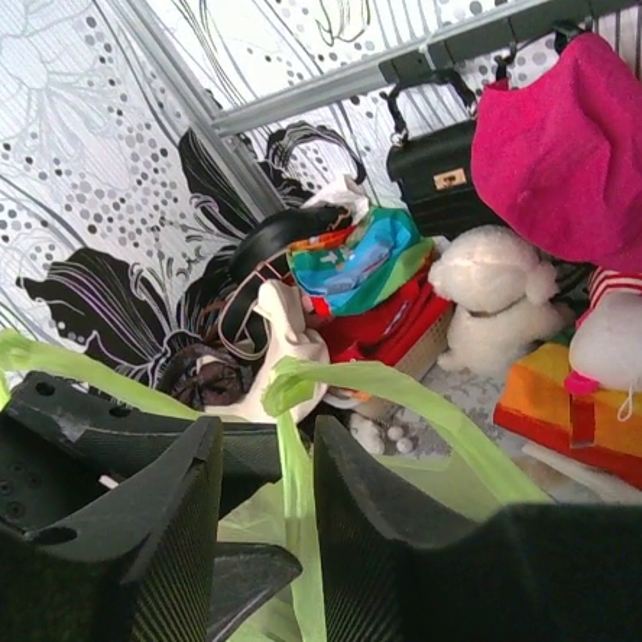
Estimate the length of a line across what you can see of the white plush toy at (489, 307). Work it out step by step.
Real span ≈ 17.6 cm
Endpoints: (446, 248), (524, 353)
Span in pixels = √((524 - 446)² + (353 - 248)²) = 131 px
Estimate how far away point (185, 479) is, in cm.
9.9
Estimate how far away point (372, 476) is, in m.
0.098
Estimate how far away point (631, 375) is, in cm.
59.5
